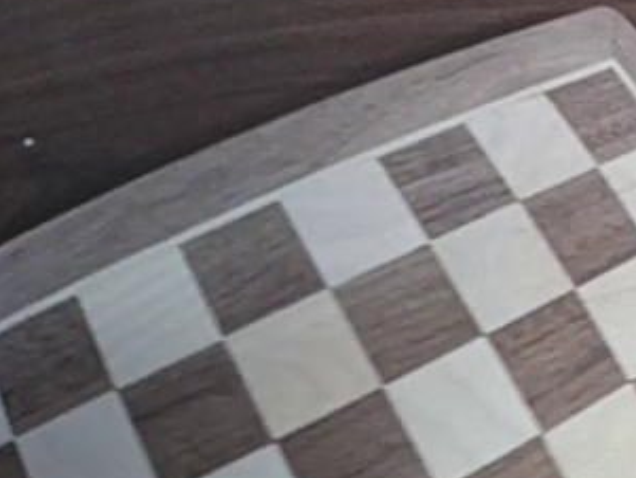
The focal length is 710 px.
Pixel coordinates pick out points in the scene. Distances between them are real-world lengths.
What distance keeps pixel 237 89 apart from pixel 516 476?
0.515 feet

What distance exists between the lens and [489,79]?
0.722 ft

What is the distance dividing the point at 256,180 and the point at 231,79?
6.3cm

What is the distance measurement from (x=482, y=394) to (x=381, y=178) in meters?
0.07

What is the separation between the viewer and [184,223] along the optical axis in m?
0.20

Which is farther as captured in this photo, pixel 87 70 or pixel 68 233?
pixel 87 70

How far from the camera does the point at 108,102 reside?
0.24 meters

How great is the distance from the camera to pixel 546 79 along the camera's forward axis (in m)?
0.22

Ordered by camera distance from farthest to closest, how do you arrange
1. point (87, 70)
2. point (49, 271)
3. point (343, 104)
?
point (87, 70)
point (343, 104)
point (49, 271)

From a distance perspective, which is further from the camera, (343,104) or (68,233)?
(343,104)

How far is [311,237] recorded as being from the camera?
19.4cm

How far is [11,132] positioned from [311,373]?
14.4 cm

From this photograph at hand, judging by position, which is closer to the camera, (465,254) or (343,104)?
(465,254)

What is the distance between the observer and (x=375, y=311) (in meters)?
0.18

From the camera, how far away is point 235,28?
0.849 ft

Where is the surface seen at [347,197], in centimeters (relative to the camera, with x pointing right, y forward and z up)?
(0.8, 20.0, 1.2)

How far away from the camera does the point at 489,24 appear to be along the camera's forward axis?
26.3 cm

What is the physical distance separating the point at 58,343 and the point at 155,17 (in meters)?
0.14

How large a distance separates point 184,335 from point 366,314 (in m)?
0.05

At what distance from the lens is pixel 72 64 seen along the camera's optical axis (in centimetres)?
25.2

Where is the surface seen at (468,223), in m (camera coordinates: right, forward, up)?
(0.042, 0.197, 0.005)

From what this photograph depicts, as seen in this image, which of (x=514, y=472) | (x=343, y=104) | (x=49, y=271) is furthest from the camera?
(x=343, y=104)

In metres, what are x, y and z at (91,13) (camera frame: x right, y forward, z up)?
(-0.087, 0.263, 0.091)
